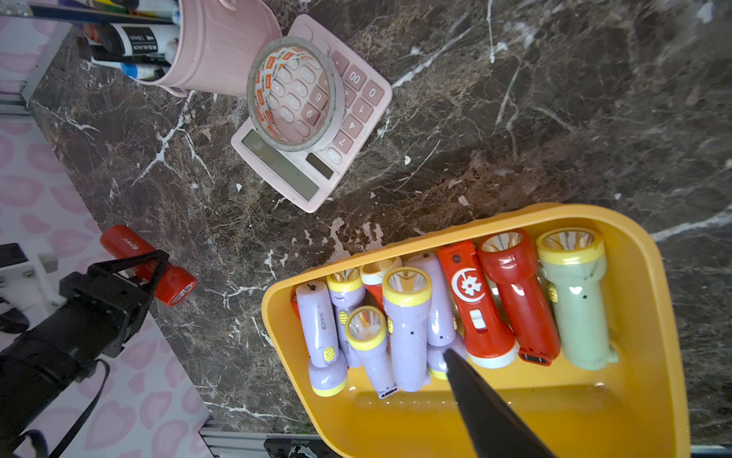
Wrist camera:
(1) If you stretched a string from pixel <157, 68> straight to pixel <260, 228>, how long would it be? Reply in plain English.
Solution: I get 7.3 inches.
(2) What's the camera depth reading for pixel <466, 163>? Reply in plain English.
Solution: Around 10.0 inches.
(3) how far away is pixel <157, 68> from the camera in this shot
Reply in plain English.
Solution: It's 8.6 inches away.
